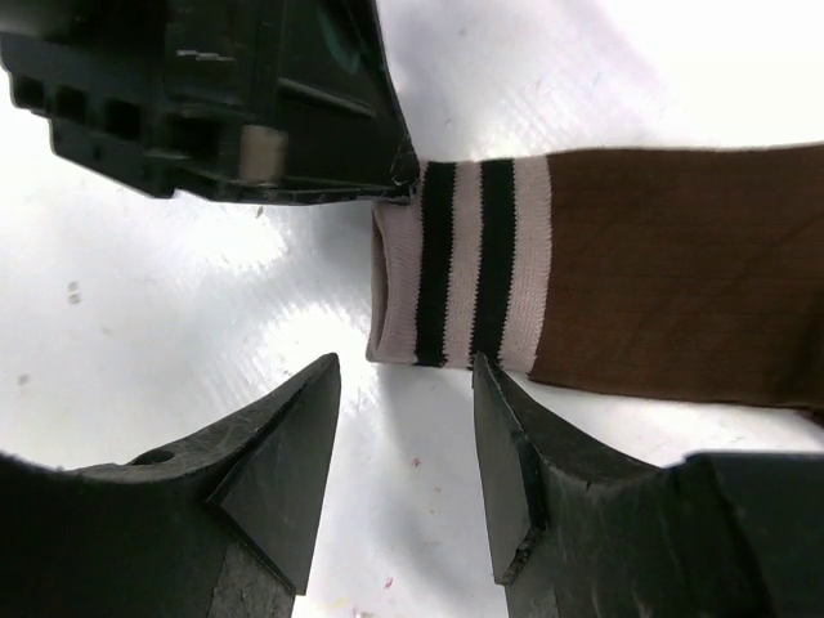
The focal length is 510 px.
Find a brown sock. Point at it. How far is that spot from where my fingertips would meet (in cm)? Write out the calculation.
Where the fingertips would meet: pixel (404, 369), depth ~ 14.9 cm
Brown sock: pixel (645, 273), depth ~ 16.3 cm
Ahead = object depth - fingertip depth = 16.3 - 14.9 = 1.4 cm
Right of the fingertips ~ 7.7 cm
Down from the fingertips ~ -2.9 cm
Distance = sqrt(ahead**2 + right**2 + down**2) = sqrt(1.4**2 + 7.7**2 + (-2.9)**2) = 8.3 cm
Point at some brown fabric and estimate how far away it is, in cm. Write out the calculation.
Pixel: (685, 295)
Edges: (677, 151), (677, 398)
Apparent size = 398 - 151 = 247 px
True size ~ 8.1 cm
Distance from the camera = focal length * true size / apparent size = 510 * 8.1 / 247 = 16.7 cm
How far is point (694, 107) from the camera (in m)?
0.170
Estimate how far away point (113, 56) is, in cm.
8.0
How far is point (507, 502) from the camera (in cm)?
8.6
